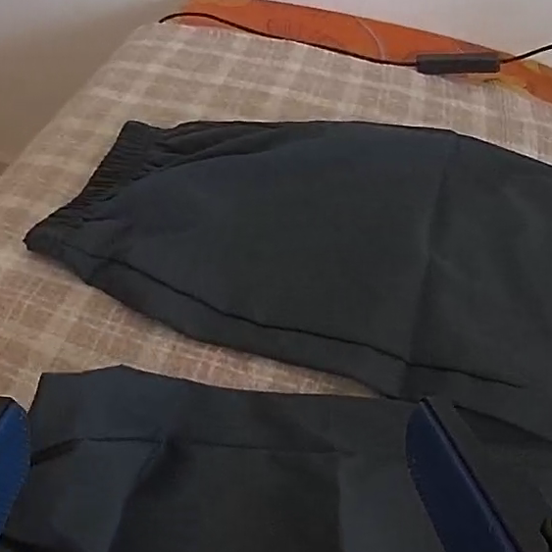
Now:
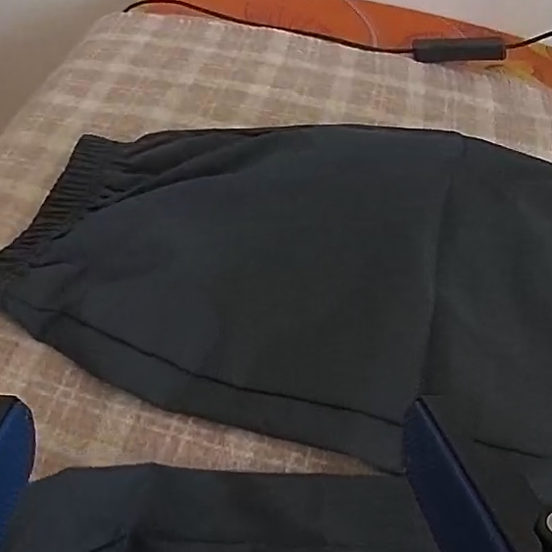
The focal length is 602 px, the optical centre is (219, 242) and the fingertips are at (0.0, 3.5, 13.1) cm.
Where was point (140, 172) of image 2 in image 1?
[176, 152]
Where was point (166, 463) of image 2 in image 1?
[197, 380]
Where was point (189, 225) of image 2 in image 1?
[219, 195]
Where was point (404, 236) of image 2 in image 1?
[403, 212]
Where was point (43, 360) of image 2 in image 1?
[92, 300]
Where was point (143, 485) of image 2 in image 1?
[178, 400]
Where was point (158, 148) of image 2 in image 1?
[192, 134]
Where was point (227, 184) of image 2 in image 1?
[252, 163]
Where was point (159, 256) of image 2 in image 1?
[193, 218]
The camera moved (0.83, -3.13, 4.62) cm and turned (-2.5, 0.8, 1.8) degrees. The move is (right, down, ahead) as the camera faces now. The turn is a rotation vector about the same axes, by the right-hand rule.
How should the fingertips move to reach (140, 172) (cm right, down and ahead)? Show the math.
Same point in image 1: (176, 152)
Lens distortion: small
Corrected for the turn = (176, 152) rotated by (2.5, -0.8, -1.8) degrees = (164, 126)
Shift in y = 126 - 172 = -46 px
Pixels from centre = 126 - 242 = -116 px
Depth = (focal length * move down - pixels from centre * move ahead) / shift = (602 * (-3.13) - (-116) * 4.62) / (-46) = (-1884.26 - (-535.92)) / (-46) = -1348.34 / (-46) = 29.3 cm
Right of the camera = (x - centre x) * depth / focal length = (140 - 219) * 29.3 / 602 = -3.8 cm
Down from the camera = (y - centre y) * depth / focal length = (172 - 242) * 29.3 / 602 = -3.4 cm
Offset = (right, down, depth) - fingertips = (-3.8, -3.4, 29.3) - (0.0, 3.5, 13.1) = (-3.8, -6.9, 16.2) cm
Would the fingertips close on that exact spot? no
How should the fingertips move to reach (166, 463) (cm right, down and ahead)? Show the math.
Same point in image 1: (197, 380)
Lens distortion: noticeable, but triangulation still works here
Corrected for the turn = (197, 380) rotated by (2.5, -0.8, -1.8) degrees = (193, 353)
Shift in y = 353 - 463 = -110 px
Pixels from centre = 353 - 242 = 111 px
Depth = (focal length * move down - pixels from centre * move ahead) / shift = (602 * (-3.13) - 111 * 4.62) / (-110) = (-1884.26 - 512.82) / (-110) = -2397.08 / (-110) = 21.8 cm
Right of the camera ~ -2.0 cm
Down from the camera ~ 8.4 cm
Offset = (right, down, depth) - fingertips = (-2.0, 8.4, 21.8) - (0.0, 3.5, 13.1) = (-2.0, 4.9, 8.7) cm
Would the fingertips close on that exact spot? no
